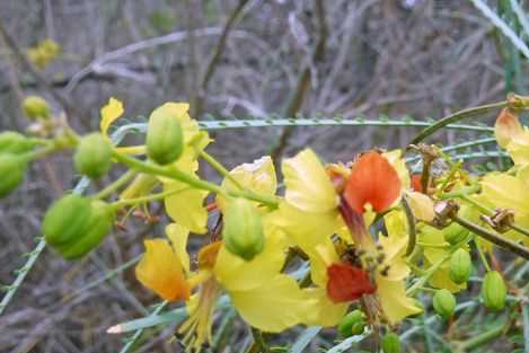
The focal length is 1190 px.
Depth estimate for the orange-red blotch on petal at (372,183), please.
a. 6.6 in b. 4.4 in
a. 6.6 in

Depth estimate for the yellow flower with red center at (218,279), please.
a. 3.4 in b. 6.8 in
b. 6.8 in

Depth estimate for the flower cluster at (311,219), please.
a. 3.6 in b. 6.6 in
b. 6.6 in

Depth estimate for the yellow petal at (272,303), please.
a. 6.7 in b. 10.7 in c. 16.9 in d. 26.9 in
a. 6.7 in

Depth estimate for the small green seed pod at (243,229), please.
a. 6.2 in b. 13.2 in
a. 6.2 in

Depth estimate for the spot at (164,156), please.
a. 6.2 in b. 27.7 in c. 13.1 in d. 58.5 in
a. 6.2 in

